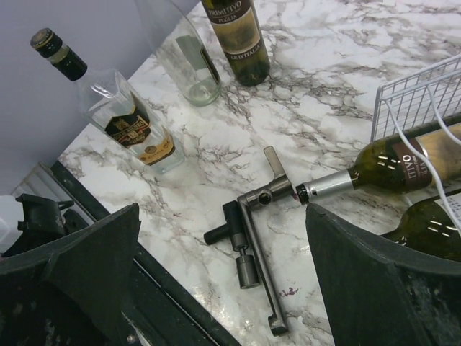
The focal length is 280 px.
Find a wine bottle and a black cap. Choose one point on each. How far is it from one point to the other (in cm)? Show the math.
Wine bottle: at (233, 18), depth ≈ 41.8 cm
Black cap: at (45, 41), depth ≈ 30.3 cm
Gap across the image ≈ 22.2 cm
Depth gap = 41.8 − 30.3 = 11.5 cm
Straight-line distance = √(gap across the image² + depth gap²) = √(22.2² + 11.5²) = 25.0 cm
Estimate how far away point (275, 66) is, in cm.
55.4
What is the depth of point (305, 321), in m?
0.351
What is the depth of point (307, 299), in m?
0.361
